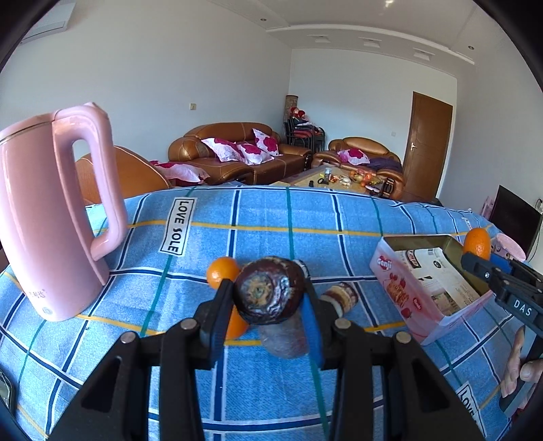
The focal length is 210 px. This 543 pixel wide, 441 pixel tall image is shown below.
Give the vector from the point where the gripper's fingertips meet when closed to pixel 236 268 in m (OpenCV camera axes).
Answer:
(-0.032, 0.005, 0.095)

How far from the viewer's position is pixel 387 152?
10.237ft

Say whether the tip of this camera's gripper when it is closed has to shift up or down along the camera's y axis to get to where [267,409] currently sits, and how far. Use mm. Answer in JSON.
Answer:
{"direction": "down", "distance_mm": 99}

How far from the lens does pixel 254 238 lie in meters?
0.281

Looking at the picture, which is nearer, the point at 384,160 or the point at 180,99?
the point at 180,99

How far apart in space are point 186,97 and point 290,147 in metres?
1.912

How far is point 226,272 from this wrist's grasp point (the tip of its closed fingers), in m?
0.095

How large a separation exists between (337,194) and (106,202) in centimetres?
33.8

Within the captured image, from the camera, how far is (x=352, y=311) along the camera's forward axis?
0.671ft

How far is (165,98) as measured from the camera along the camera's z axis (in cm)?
181.1

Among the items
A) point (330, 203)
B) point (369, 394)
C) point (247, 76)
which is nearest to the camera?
point (369, 394)

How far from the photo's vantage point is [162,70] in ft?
5.208

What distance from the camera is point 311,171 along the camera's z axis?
200.6 centimetres

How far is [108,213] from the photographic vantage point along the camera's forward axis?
0.172 m

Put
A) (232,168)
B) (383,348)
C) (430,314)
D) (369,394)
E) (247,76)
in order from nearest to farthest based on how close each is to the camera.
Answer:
(369,394) → (383,348) → (430,314) → (232,168) → (247,76)

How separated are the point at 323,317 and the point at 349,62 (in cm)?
485.3

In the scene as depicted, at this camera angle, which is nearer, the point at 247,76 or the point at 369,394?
the point at 369,394

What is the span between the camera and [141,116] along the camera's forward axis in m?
1.669

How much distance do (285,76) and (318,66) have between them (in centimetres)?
77.3

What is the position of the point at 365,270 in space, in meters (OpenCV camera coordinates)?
(0.143, 0.055, 0.269)

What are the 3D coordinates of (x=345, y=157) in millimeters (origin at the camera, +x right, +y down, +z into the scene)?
(1341, -1232, 3119)

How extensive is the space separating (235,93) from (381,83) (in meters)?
2.909

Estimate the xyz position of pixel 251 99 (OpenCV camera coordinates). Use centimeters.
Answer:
(-23.3, -224.3, 301.2)

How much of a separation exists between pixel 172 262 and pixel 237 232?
3.76 inches

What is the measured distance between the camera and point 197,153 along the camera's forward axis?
2093 millimetres

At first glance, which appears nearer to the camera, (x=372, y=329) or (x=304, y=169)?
(x=372, y=329)

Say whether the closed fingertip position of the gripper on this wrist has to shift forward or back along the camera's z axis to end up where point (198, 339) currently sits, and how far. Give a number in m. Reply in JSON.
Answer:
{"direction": "back", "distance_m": 0.060}
